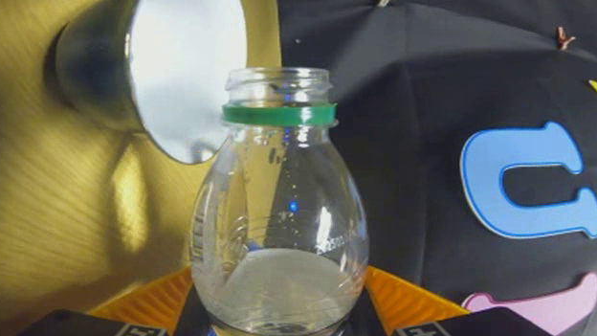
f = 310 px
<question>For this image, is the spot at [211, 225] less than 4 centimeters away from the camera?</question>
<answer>No</answer>
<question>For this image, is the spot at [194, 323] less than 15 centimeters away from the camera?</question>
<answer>Yes</answer>
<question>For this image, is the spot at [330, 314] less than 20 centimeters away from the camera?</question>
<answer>Yes</answer>
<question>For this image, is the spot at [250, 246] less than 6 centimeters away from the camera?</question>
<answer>No</answer>
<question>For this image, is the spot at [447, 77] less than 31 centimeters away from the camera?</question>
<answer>No</answer>
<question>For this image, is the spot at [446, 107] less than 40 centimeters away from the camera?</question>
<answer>No</answer>
